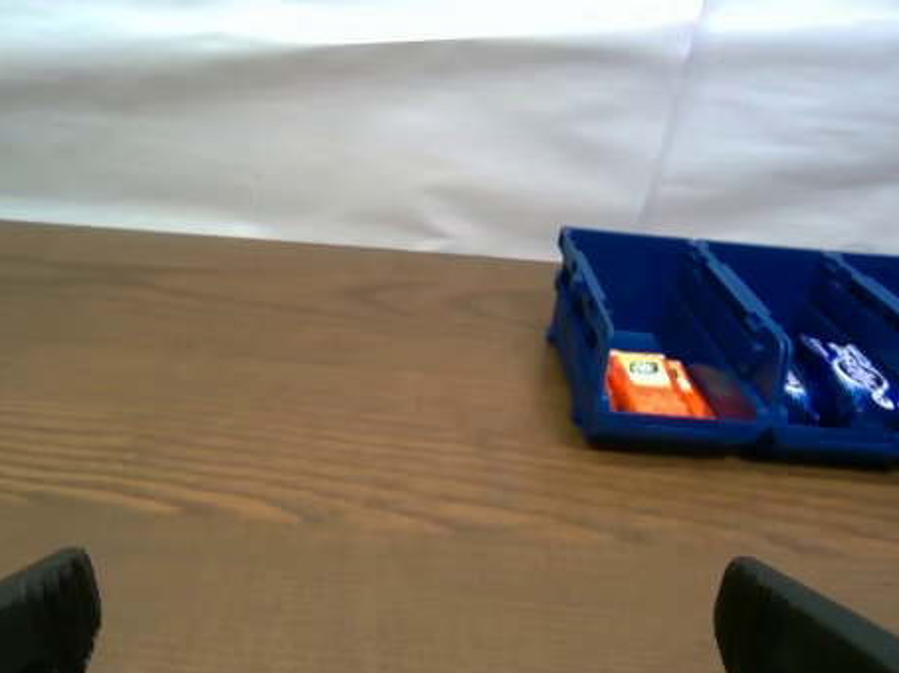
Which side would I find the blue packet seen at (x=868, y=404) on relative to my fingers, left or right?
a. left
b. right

b.

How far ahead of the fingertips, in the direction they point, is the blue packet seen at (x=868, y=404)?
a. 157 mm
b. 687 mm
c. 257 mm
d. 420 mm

c.

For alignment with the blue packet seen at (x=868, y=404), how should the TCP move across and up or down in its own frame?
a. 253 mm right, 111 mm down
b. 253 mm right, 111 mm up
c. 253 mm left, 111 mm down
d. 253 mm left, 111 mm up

a.

